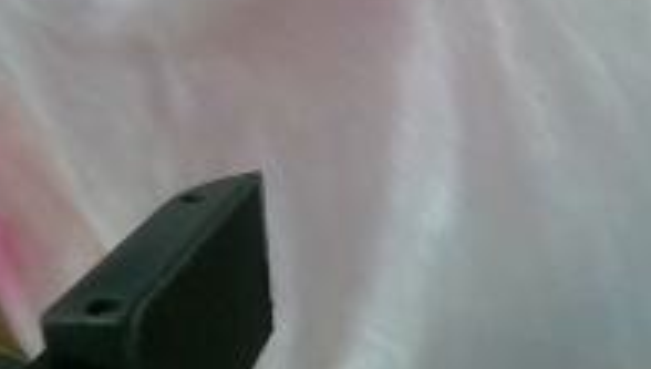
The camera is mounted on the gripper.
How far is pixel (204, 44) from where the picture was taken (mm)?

About 190 mm.

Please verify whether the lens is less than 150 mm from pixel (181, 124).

No

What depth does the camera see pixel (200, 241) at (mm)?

Maybe 84 mm.

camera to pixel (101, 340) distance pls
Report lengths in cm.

I'd say 7.0 cm.

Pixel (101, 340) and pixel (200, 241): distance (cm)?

Estimated: 1.8 cm.

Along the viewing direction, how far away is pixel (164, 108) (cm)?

I'd say 19.2 cm.

